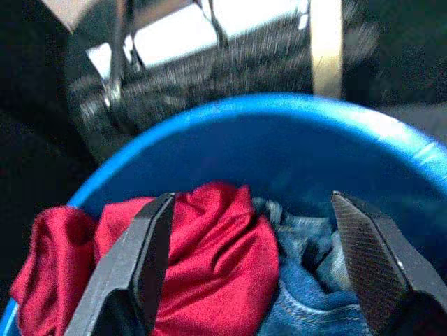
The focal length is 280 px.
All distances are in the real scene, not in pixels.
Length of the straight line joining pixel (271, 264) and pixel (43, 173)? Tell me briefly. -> Estimated: 37.8 cm.
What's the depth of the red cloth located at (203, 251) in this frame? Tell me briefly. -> About 17.9 cm.
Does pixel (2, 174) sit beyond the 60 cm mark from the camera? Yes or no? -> No.
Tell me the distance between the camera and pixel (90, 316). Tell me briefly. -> Estimated at 6.2 cm.
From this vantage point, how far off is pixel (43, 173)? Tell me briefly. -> I'd estimate 41.0 cm.
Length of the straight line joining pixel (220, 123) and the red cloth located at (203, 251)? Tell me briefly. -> They're about 8.7 cm apart.
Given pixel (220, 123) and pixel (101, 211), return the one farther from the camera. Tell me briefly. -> Pixel (101, 211) is the more distant one.
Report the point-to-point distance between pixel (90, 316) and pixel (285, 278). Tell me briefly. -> That's roughly 12.9 cm.
